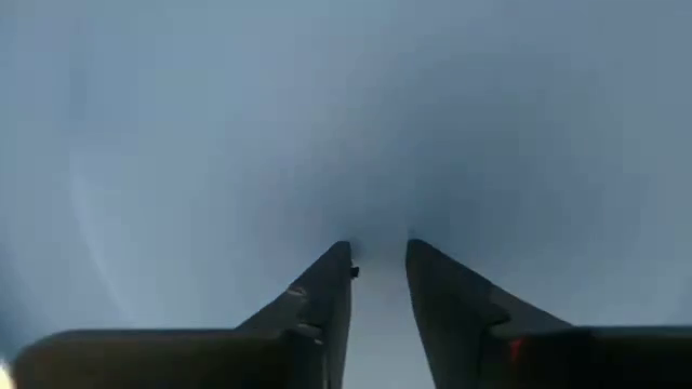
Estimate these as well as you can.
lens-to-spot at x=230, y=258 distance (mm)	108
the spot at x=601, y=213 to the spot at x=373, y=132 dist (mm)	63
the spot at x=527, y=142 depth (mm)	89
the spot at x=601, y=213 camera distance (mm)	90
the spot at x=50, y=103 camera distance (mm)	103
